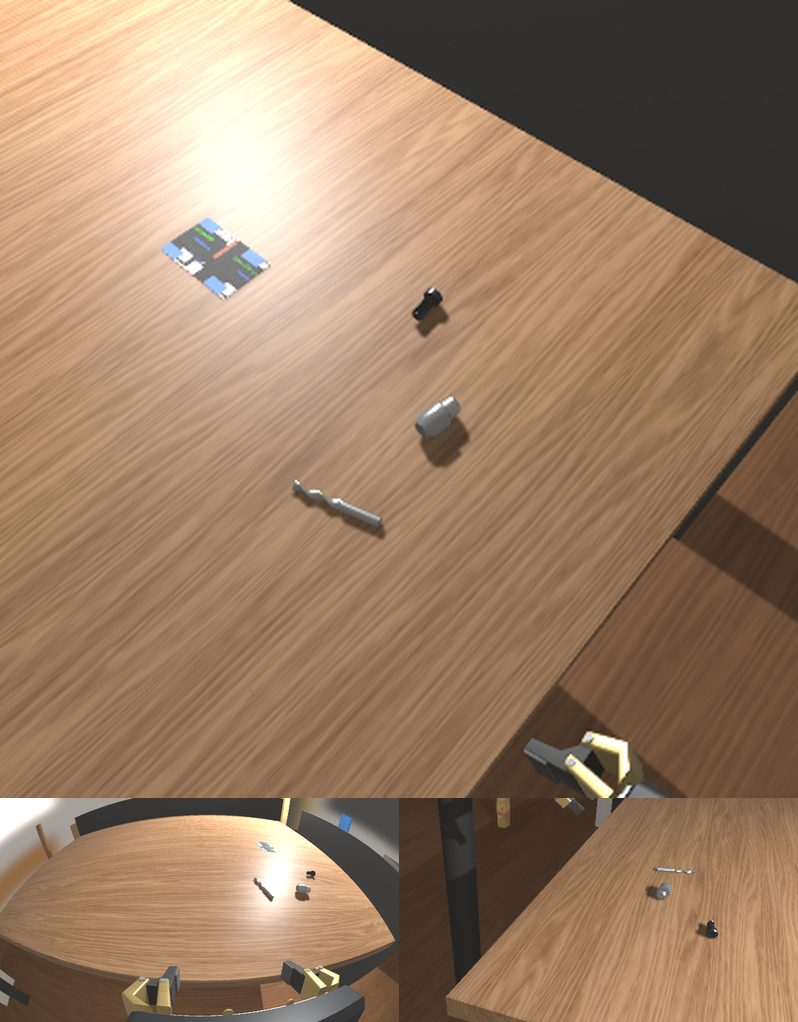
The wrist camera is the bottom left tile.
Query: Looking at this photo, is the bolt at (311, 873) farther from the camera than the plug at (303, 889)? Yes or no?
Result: yes
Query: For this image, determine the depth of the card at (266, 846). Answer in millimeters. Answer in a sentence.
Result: From the lens, the card at (266, 846) is about 470 millimeters away.
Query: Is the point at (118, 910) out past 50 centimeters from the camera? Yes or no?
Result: no
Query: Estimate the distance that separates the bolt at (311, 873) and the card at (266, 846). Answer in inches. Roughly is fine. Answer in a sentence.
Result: A straight line from the bolt at (311, 873) to the card at (266, 846) would be 8 inches long.
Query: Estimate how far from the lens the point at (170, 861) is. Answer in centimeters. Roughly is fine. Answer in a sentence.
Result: The range from the camera to the point at (170, 861) is 40 centimeters.
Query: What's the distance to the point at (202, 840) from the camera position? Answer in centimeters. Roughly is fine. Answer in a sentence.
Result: The distance from the camera to the point at (202, 840) is 51 centimeters.
